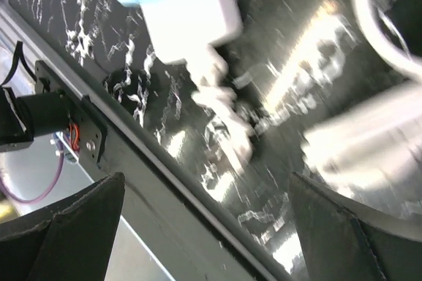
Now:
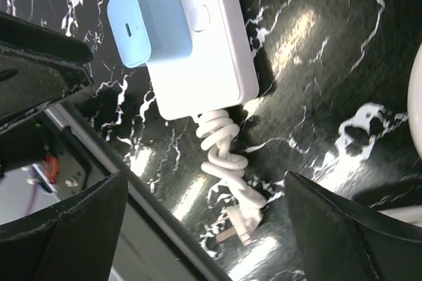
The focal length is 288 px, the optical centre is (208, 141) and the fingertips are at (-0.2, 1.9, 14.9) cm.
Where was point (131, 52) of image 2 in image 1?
out of view
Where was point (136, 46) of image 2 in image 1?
out of view
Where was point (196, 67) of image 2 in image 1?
[184, 5]
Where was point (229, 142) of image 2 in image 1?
[217, 74]
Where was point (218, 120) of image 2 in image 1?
[205, 53]
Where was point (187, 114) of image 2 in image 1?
[181, 56]
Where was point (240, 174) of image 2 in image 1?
[230, 104]
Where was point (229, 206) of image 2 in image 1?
[223, 140]
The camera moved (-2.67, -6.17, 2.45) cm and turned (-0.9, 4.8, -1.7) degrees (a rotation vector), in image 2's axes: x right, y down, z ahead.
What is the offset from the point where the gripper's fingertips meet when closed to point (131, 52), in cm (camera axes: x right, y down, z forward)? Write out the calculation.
Same point in image 1: out of view, so can't triangulate
Depth by eye ≈ 17.3 cm
Right of the camera = (x - centre x) × depth / focal length = (131 - 208) × 17.3 / 288 = -4.6 cm
Down from the camera = (y - centre y) × depth / focal length = (52 - 141) × 17.3 / 288 = -5.3 cm
From the fingertips = (right, down, depth) - fingertips = (-4.6, -5.3, 17.3) - (-0.2, 1.9, 14.9) = (-4.4, -7.2, 2.4) cm
Between the fingers? no
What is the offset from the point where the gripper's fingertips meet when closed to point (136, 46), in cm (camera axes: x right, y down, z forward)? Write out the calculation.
Same point in image 1: out of view, so can't triangulate
Depth by eye ≈ 16.9 cm
Right of the camera = (x - centre x) × depth / focal length = (136 - 208) × 16.9 / 288 = -4.2 cm
Down from the camera = (y - centre y) × depth / focal length = (46 - 141) × 16.9 / 288 = -5.6 cm
From the fingertips = (right, down, depth) - fingertips = (-4.2, -5.6, 16.9) - (-0.2, 1.9, 14.9) = (-4.0, -7.5, 2.0) cm
Between the fingers? no
